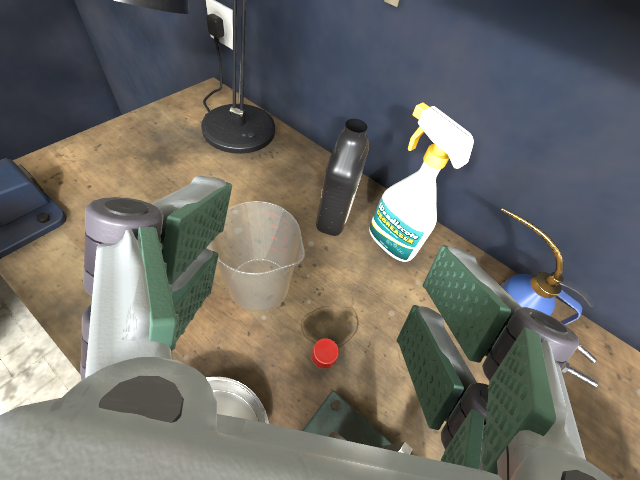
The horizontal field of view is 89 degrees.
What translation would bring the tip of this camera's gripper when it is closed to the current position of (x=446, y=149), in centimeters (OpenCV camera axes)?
(16.7, -13.7, 30.5)

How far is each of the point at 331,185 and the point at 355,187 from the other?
4.1cm

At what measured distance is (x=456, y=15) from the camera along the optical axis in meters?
0.454

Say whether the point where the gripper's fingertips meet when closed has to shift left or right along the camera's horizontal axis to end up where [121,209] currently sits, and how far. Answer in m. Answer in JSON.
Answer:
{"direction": "left", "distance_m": 0.046}

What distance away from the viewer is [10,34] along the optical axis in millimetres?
1079

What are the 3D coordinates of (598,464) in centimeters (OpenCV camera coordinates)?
(39.3, 31.7, 45.9)

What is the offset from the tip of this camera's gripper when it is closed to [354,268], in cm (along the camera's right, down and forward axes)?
(6.2, 3.6, 46.6)

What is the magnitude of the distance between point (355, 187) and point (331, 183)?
0.042 metres

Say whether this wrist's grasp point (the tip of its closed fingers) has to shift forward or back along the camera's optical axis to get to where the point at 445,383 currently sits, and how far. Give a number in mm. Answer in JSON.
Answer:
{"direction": "back", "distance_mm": 22}

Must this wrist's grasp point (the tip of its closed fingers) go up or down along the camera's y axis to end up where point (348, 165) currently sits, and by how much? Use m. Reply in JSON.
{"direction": "up", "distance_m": 0.130}

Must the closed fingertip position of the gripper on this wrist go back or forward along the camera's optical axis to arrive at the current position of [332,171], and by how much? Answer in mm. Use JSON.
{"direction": "forward", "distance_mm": 377}

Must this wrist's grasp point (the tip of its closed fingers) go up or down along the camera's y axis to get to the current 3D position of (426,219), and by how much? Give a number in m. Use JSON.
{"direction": "up", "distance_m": 0.049}

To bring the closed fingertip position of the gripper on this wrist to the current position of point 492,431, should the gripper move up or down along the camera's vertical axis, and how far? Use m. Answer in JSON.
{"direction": "down", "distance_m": 0.024}

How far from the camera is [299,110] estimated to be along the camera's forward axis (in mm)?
761

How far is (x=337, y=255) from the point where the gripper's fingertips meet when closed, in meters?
0.479

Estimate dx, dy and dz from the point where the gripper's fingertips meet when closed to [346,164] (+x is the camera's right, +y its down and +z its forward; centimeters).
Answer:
(4.0, -13.2, 37.2)

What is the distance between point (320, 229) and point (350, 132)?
199mm

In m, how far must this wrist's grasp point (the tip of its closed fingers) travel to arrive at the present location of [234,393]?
0.385

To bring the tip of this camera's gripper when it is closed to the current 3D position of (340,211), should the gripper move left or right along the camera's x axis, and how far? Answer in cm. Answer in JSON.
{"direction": "right", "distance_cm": 3.5}

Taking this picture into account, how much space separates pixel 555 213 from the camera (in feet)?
1.731
